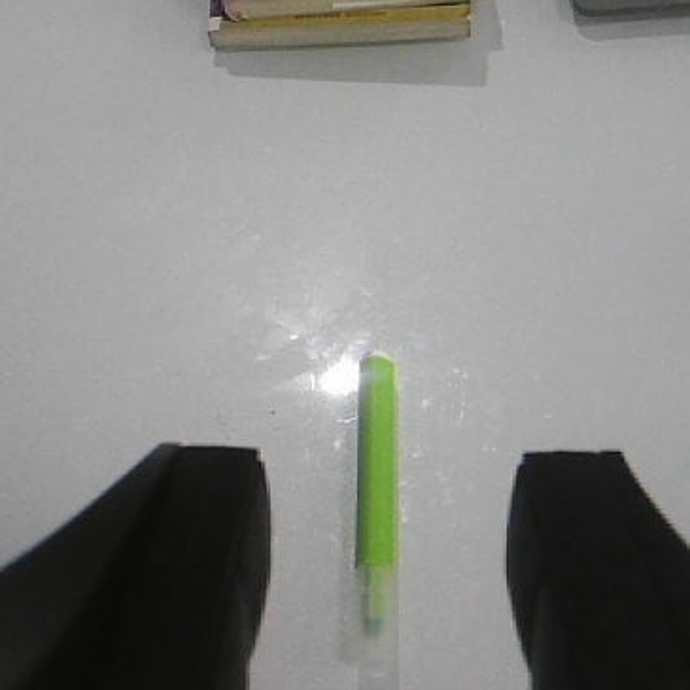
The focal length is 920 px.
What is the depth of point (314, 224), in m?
0.47
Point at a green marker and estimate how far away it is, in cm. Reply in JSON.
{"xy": [379, 384], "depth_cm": 40.1}
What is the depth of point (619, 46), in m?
0.54
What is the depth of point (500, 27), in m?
0.55
